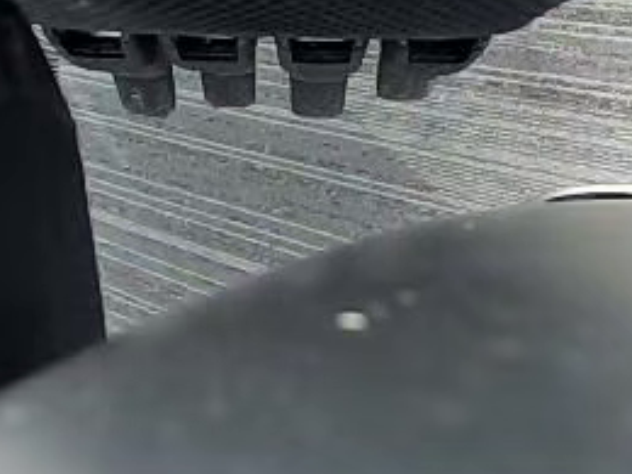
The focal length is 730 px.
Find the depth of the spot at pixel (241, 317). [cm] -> The camera is 7.1 cm from the spot at pixel (241, 317).
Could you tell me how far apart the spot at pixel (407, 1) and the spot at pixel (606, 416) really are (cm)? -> It's about 4.5 cm.
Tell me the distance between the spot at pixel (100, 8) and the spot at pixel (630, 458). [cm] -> They're about 5.6 cm apart.
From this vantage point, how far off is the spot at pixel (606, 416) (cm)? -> It's 5.4 cm away.
